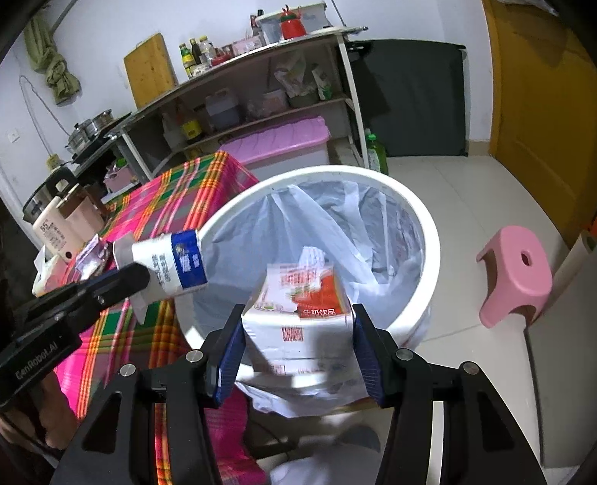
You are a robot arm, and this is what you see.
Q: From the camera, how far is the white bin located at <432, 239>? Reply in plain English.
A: The depth is 15.7cm.
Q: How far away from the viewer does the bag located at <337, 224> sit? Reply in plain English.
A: About 30.1cm.
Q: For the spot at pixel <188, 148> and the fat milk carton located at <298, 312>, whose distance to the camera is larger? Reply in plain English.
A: The spot at pixel <188, 148> is further.
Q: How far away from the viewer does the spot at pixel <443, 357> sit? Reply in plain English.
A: Its depth is about 49.1cm.
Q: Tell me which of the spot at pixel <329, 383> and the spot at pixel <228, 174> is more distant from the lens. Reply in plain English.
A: My answer is the spot at pixel <228, 174>.
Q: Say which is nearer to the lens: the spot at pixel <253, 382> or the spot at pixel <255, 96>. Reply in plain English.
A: The spot at pixel <253, 382> is closest.
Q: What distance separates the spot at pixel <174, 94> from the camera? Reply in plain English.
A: Somewhere near 73.9cm.
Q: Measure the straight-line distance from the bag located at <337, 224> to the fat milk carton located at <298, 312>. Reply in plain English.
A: Straight line: 20.9cm.
